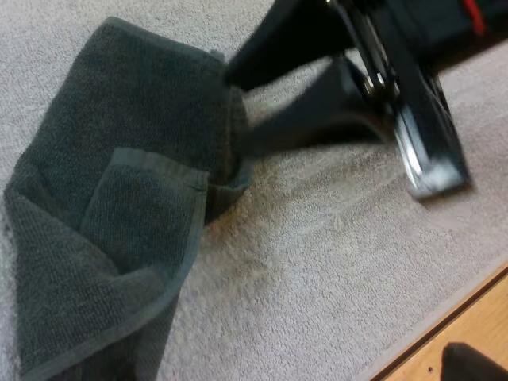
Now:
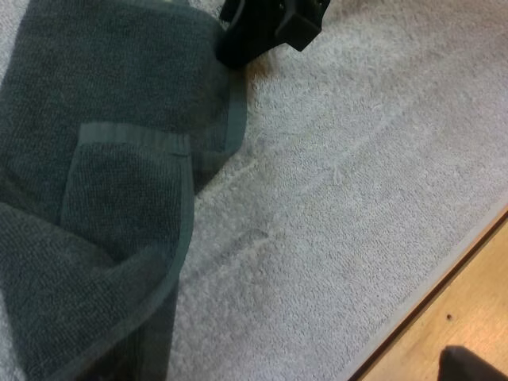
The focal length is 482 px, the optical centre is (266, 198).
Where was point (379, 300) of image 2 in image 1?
[364, 343]
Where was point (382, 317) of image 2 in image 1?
[366, 360]
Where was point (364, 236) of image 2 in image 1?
[357, 281]
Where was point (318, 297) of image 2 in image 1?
[307, 331]
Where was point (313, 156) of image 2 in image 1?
[317, 202]
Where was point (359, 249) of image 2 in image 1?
[351, 293]
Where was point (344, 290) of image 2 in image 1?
[332, 329]
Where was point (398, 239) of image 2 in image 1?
[388, 288]
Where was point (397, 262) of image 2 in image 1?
[385, 310]
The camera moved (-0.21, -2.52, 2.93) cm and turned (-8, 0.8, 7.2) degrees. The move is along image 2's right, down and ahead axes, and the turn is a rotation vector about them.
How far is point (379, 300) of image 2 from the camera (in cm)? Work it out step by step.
Match in image 1: (364, 343)
Lens distortion: small
Corrected for the turn = (364, 343) rotated by (8, -0.8, -7.2) degrees = (367, 260)
Disparity in y = 260 − 300 = -40 px
Pixels from centre = 260 − 198 = 62 px
Depth = (focal length × move down − pixels from centre × move ahead) ÷ disparity = (482 × (-2.52) − 62 × 2.93) ÷ (-40) = (-1214.64 − 181.66) ÷ (-40) = -1396.3 ÷ (-40) = 34.9 cm
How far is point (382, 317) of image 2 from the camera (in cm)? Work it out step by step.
Match in image 1: (366, 360)
Lens distortion: small
Corrected for the turn = (366, 360) rotated by (8, -0.8, -7.2) degrees = (370, 275)
Disparity in y = 275 − 317 = -42 px
Pixels from centre = 275 − 198 = 77 px
Depth = (focal length × move down − pixels from centre × move ahead) ÷ disparity = (482 × (-2.52) − 77 × 2.93) ÷ (-42) = (-1214.64 − 225.61) ÷ (-42) = -1440.25 ÷ (-42) = 34.3 cm
